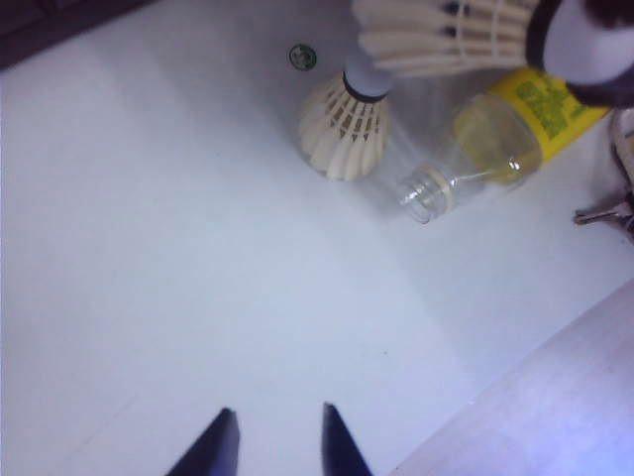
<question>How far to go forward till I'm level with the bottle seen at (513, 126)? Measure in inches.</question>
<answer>7.3 inches from the fingertips.</answer>
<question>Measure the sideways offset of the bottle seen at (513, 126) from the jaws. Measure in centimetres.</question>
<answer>About 11.1 centimetres to the right.</answer>
